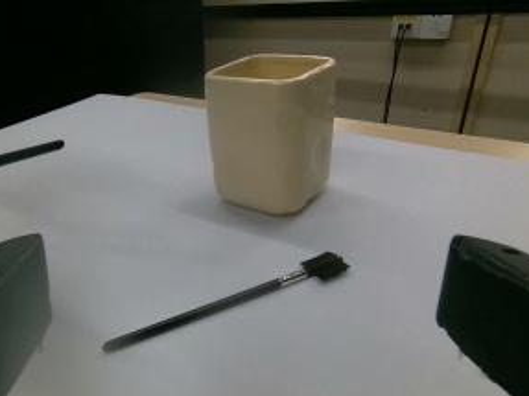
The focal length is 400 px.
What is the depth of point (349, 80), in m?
1.482
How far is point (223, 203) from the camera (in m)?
0.356
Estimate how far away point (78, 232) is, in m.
0.338
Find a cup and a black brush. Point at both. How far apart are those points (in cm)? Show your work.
Cup: at (270, 91), depth ≈ 26.9 cm
Black brush: at (321, 267), depth ≈ 26.6 cm
Difference in the image plane ≈ 12.3 cm
Depth difference = 26.9 - 26.6 = 0.3 cm
Total distance = sqrt(difference in the image plane^2 + depth difference^2) = sqrt(12.3^2 + 0.3^2) = 12.3 cm
